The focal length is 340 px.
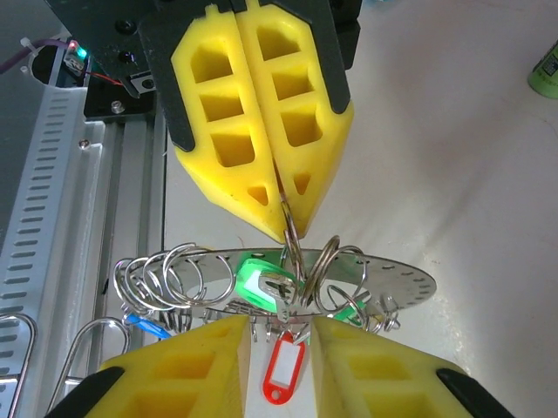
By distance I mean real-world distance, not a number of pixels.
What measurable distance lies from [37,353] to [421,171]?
35.5 cm

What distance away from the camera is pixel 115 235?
0.291 m

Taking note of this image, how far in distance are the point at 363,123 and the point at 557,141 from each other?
207 millimetres

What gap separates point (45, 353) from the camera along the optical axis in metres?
0.245

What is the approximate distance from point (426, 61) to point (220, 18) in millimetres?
397

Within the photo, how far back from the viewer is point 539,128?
367mm

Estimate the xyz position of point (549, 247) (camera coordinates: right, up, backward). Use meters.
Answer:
(0.241, -0.034, -0.300)

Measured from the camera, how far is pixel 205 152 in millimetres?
92

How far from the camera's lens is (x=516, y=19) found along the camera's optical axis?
46.1cm

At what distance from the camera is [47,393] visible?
233 mm

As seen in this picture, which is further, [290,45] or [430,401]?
[290,45]

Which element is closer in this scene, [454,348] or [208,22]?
[208,22]

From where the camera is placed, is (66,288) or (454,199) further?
(454,199)

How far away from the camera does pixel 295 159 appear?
95 millimetres

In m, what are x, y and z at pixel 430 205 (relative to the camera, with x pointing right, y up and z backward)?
(0.142, 0.004, -0.317)

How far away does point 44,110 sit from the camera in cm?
35.3

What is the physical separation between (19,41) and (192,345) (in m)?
0.488

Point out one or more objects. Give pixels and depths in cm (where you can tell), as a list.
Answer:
- keyring [326, 265]
- red tag [282, 375]: 24.4 cm
- keys [261, 281]: 10.9 cm
